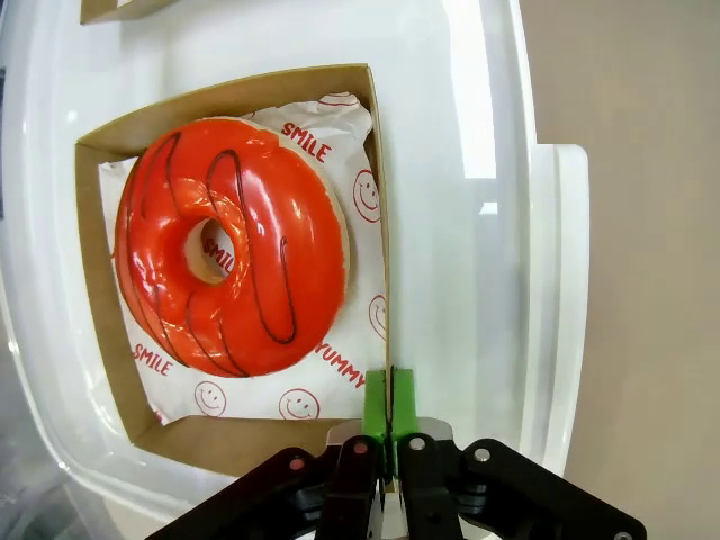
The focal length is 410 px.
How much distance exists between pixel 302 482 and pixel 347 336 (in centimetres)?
7.2

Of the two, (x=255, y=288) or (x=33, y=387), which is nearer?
(x=255, y=288)

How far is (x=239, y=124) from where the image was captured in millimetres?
118

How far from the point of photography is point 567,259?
0.116 metres

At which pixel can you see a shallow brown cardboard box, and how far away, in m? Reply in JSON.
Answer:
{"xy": [97, 293], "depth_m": 0.149}

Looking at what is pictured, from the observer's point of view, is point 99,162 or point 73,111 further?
point 73,111

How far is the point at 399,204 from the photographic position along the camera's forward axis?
14.2cm

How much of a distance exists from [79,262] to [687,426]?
324mm

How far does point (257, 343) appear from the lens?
0.413 ft

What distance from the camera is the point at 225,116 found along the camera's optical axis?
0.123 metres

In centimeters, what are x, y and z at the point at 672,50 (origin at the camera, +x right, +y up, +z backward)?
(12.7, 9.2, -11.1)

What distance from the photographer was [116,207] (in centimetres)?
14.9

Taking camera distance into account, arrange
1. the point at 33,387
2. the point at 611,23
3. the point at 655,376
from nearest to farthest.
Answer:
1. the point at 611,23
2. the point at 655,376
3. the point at 33,387

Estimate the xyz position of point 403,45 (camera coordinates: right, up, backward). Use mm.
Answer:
(16, 83, -131)

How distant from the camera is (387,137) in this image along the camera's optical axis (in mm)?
138

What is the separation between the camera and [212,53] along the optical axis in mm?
147

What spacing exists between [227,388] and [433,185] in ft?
0.387

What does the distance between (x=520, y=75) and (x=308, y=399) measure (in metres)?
0.150
